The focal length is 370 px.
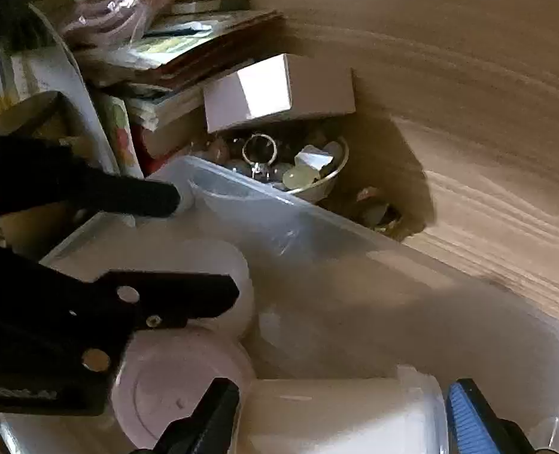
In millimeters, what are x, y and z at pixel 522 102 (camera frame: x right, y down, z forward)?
(133, -79, 172)

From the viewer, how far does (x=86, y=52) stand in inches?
8.61

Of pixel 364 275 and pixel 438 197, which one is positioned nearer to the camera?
pixel 364 275

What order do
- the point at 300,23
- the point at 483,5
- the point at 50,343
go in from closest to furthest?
the point at 50,343 → the point at 483,5 → the point at 300,23

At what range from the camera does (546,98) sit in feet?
0.526

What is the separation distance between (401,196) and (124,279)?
0.209m

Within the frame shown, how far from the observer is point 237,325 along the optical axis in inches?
7.24

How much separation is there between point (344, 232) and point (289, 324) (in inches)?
2.93

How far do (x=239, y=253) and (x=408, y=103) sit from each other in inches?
5.56

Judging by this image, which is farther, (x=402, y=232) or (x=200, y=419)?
(x=402, y=232)

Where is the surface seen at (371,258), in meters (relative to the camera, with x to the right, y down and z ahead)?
(0.039, 0.013, 0.154)

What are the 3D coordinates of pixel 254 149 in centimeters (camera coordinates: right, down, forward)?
(-1.6, -4.7, 22.4)

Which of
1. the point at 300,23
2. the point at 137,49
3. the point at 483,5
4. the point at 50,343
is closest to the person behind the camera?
the point at 50,343

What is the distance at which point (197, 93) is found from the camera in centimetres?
22.9

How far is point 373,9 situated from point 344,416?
222 mm

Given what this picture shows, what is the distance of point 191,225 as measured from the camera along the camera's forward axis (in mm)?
230

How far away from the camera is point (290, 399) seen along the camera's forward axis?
113 mm

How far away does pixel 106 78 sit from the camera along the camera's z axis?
0.208 m

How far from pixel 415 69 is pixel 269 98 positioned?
0.301ft

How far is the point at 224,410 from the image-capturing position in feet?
0.322

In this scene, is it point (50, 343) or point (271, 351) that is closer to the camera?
point (50, 343)

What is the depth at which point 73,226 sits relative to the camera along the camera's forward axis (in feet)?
0.876

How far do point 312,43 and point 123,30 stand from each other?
129mm
